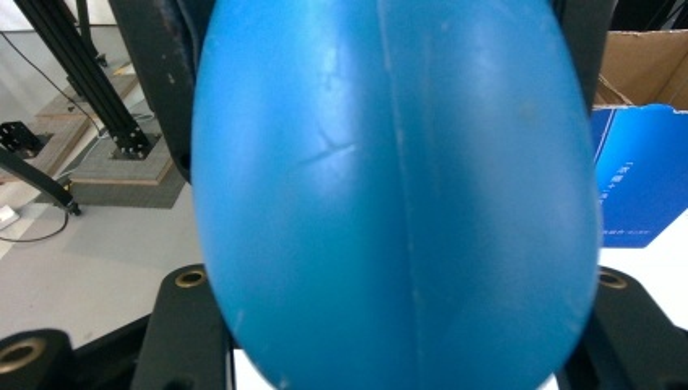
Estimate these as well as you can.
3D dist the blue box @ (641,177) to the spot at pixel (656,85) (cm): 10.7
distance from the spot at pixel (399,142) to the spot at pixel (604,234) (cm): 35.7
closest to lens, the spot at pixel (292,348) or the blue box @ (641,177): spot at pixel (292,348)
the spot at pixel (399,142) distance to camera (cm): 4.8
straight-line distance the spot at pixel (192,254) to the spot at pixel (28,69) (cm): 193.5
